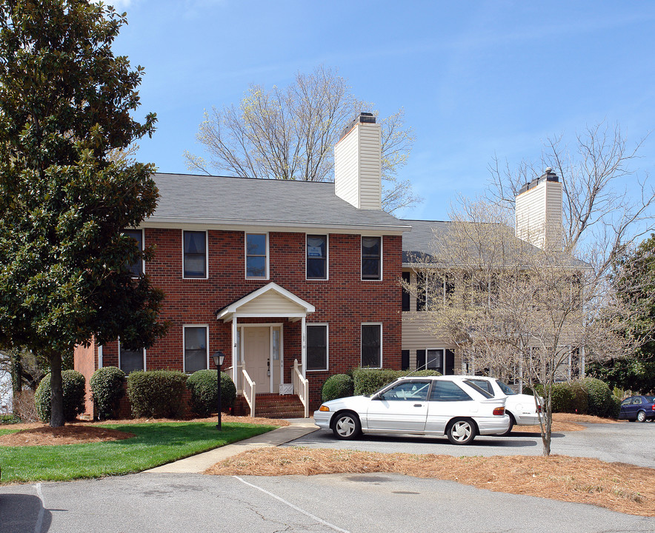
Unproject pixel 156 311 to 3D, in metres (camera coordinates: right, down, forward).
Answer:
(-4.01, 1.05, 14.77)

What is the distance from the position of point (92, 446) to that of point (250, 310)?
26.1ft

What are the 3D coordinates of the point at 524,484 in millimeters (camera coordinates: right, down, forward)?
(2822, 3130, 9031)

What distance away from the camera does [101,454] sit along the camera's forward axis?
1149 cm

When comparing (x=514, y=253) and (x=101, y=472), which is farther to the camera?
(x=514, y=253)

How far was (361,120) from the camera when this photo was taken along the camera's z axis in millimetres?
23312

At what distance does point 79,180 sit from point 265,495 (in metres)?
7.70

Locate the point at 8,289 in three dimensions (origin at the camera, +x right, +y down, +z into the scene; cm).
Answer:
(-635, 46, 1254)

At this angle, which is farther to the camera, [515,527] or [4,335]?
[4,335]

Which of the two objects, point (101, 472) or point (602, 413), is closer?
point (101, 472)

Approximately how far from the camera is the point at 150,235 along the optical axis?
19.7m

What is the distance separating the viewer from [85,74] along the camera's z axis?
45.4ft

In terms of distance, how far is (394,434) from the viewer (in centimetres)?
1423

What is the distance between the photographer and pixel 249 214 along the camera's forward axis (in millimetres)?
20828

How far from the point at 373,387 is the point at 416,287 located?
471 cm

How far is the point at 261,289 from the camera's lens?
1955cm

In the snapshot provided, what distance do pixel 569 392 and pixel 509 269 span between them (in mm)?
5692

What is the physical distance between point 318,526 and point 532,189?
920 inches

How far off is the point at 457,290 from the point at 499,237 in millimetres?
2204

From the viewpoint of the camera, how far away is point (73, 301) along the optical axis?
12375mm

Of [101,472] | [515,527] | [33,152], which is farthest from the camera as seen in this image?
[33,152]

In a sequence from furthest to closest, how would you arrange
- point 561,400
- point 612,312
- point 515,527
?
point 561,400 > point 612,312 > point 515,527

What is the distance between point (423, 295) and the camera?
79.9ft
